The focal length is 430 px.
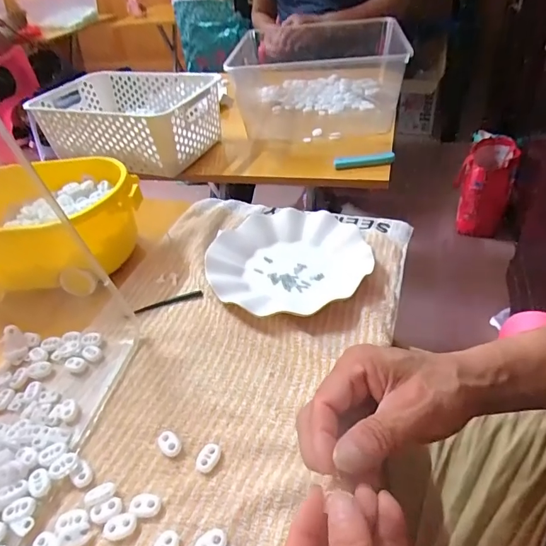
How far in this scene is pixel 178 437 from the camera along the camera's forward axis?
352 mm

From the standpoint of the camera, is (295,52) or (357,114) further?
(295,52)

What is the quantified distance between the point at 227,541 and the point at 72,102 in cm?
82.1

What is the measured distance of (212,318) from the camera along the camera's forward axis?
1.482 feet

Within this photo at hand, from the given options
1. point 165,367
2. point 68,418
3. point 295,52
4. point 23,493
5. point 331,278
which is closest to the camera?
point 23,493

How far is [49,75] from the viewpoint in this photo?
2058 mm

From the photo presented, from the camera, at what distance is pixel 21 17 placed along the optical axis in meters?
1.815

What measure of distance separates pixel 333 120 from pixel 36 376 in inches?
28.80

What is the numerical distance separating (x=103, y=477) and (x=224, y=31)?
1.417m

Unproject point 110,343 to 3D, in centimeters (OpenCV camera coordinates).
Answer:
(-16.6, 7.2, 43.7)

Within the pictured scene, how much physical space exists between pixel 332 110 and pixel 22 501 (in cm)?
81.7

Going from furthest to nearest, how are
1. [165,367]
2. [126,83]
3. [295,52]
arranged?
[295,52] > [126,83] > [165,367]

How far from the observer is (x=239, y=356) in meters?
0.417

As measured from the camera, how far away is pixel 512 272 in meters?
1.060

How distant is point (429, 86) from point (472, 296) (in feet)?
3.558

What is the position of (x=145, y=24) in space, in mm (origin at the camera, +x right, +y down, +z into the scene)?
(-630, -1224, 2109)

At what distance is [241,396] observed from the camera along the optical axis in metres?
0.379

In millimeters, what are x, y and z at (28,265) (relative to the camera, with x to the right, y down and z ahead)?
(-271, -8, 472)

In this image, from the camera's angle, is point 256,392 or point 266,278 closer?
point 256,392

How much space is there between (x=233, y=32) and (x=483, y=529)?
1446mm

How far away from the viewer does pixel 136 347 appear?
431 mm

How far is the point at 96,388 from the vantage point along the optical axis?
0.399m

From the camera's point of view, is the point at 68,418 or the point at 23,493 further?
the point at 68,418
